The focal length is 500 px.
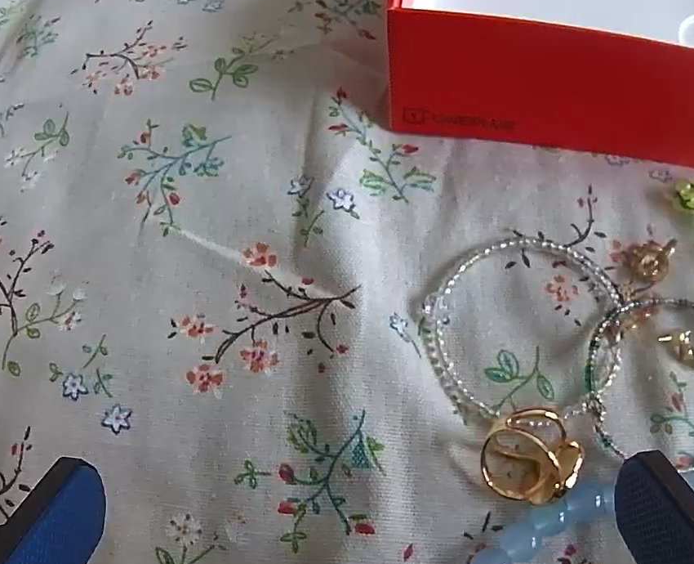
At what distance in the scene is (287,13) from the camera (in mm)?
257

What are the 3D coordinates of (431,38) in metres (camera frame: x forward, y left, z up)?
(0.183, -0.027, 0.080)

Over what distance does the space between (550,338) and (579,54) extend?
0.307 ft

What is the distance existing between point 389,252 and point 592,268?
69 mm

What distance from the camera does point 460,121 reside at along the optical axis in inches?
8.43

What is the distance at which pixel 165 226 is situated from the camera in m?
0.209

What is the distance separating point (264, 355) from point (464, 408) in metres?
0.063

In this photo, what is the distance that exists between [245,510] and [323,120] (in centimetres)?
14.1

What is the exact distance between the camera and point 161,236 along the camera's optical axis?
208 millimetres

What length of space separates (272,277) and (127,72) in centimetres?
13.4

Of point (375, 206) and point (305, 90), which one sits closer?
point (375, 206)

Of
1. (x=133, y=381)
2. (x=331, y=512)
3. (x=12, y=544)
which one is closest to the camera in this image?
(x=12, y=544)

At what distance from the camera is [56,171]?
233 millimetres

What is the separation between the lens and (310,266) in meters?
0.196

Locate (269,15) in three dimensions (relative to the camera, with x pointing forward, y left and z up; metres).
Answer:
(0.259, 0.037, 0.125)

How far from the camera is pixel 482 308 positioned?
189mm

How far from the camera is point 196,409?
0.580 ft

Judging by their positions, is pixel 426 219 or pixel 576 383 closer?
pixel 576 383

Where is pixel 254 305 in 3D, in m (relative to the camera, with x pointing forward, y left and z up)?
(0.191, 0.030, -0.008)

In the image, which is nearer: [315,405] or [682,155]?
[315,405]

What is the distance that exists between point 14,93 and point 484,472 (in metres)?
0.282

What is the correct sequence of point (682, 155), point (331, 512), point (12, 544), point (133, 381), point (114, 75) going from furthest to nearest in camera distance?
point (114, 75)
point (682, 155)
point (133, 381)
point (331, 512)
point (12, 544)

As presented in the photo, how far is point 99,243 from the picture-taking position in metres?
0.210
